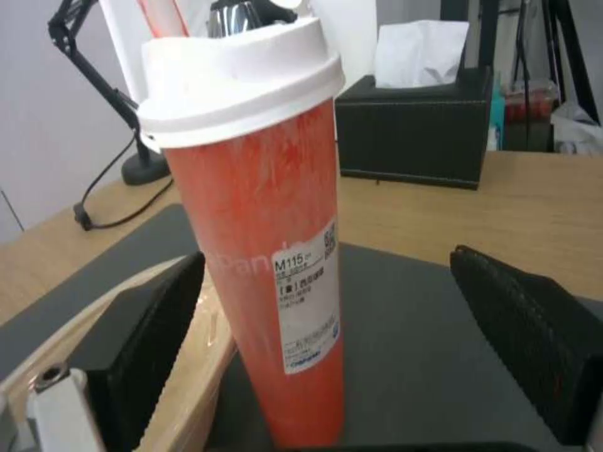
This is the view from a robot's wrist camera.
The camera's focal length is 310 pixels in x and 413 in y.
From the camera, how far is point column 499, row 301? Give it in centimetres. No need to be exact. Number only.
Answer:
10
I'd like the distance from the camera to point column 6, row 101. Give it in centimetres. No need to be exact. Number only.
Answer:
83
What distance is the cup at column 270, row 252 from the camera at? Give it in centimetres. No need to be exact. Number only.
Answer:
13
